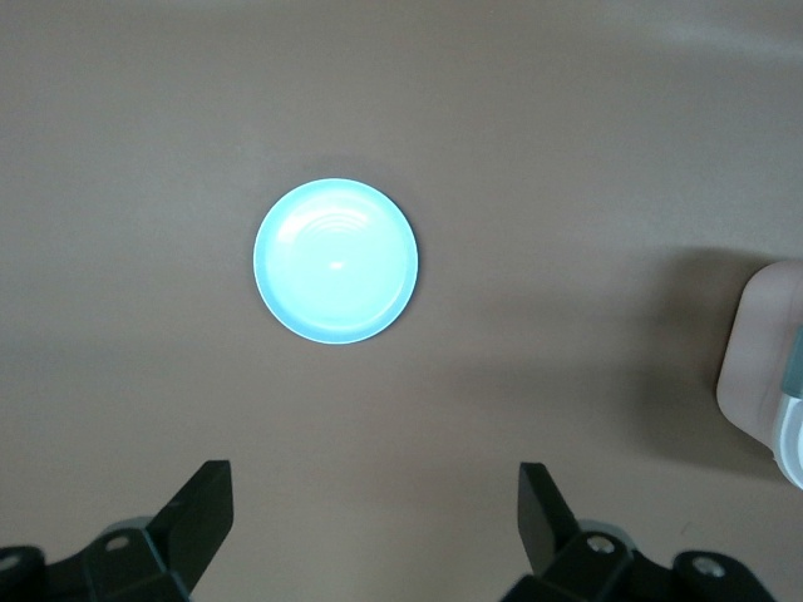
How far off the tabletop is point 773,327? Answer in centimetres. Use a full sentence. Point 773,327 is 8.4 centimeters above the tabletop.
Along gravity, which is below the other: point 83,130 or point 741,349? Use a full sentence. Of point 83,130 and point 741,349, point 83,130 is lower.
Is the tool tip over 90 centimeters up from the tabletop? No.
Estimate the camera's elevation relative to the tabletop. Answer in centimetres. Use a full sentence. The lens's height over the tabletop is 56.2 centimeters.
